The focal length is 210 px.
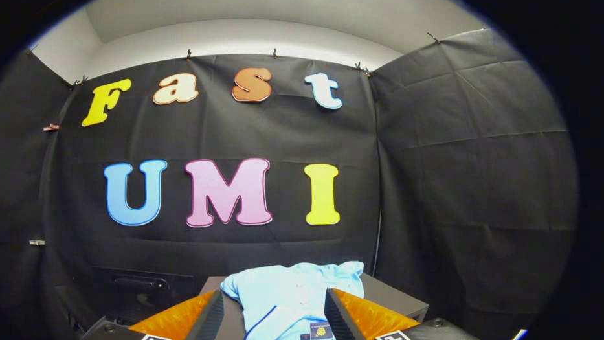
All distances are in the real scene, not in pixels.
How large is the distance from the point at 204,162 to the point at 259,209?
1.067 feet

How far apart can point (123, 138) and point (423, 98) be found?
4.593 feet

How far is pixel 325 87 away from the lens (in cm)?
108.1

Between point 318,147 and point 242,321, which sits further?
point 318,147

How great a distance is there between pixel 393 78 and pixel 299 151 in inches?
28.15

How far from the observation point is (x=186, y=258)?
0.679m

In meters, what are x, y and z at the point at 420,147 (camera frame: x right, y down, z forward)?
(0.524, -0.135, 0.834)

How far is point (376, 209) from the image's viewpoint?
0.987 meters

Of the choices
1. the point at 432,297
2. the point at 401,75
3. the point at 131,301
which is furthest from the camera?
the point at 401,75

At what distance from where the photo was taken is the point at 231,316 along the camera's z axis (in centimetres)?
24.9

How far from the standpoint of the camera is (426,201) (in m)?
0.778

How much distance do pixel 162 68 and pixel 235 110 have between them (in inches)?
23.10

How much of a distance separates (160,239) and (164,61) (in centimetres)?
114.3

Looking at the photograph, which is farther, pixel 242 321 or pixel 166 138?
pixel 166 138

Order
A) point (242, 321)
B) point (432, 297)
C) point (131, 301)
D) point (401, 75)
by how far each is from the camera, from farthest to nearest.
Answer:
1. point (401, 75)
2. point (432, 297)
3. point (131, 301)
4. point (242, 321)

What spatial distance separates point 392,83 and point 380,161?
50.2 cm

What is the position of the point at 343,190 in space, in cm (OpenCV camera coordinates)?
(19.2, 10.1, 96.2)

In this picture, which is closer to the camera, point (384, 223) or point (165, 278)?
point (165, 278)

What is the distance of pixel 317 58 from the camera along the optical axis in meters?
1.178

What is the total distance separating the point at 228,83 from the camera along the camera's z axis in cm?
96.4

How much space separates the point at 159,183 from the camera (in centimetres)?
73.4

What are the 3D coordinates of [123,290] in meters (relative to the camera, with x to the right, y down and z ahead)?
(-0.479, 0.353, 0.326)

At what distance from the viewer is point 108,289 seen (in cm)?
30.3
